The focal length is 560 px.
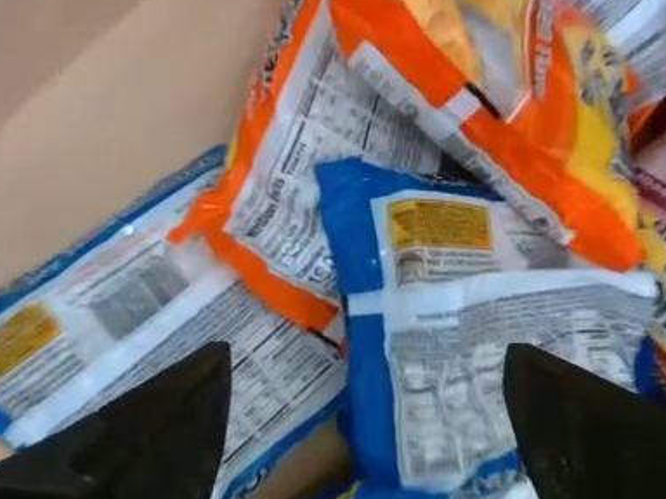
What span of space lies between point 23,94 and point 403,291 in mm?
154

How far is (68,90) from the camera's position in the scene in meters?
0.21

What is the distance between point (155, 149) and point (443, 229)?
0.380ft

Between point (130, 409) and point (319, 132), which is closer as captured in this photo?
point (130, 409)

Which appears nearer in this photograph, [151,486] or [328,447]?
[151,486]

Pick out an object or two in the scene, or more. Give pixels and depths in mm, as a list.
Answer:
- blue-white packet (448, 338): 170 mm

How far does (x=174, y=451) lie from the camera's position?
0.07 meters

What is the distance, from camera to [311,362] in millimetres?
189

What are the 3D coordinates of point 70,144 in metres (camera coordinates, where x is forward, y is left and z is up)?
(0.205, 0.097, 0.039)

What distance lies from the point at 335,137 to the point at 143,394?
12.3cm

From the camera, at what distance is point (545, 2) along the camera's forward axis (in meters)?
0.21

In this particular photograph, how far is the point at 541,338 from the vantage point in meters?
0.18

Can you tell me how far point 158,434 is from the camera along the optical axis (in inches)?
2.71

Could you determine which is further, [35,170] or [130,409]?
[35,170]

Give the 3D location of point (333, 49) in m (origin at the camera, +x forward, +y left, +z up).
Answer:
(0.186, 0.000, 0.066)

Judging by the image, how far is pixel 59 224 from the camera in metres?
0.20

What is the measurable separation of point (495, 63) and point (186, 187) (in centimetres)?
10.7

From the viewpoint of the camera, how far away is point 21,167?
199 mm
